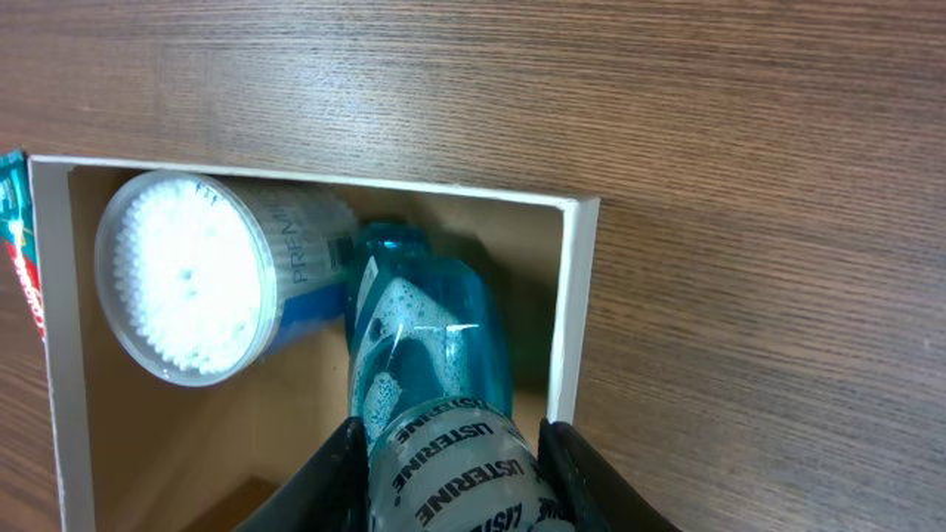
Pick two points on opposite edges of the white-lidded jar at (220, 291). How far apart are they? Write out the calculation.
Physical size ≈ 7.4 cm
Opposite edges: (212, 383), (231, 180)
Apparent size = √((231 - 212)² + (383 - 180)²) = 204 px
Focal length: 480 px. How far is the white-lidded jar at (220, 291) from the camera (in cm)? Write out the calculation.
Distance from the camera = focal length × physical size / apparent size = 480 × 7.4 / 204 = 17.4 cm
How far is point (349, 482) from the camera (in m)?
0.073
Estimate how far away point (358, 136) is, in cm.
23.7
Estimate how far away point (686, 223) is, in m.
0.197
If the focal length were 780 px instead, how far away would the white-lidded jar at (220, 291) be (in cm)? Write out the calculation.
Distance from the camera = focal length × physical size / apparent size = 780 × 7.4 / 204 = 28.3 cm
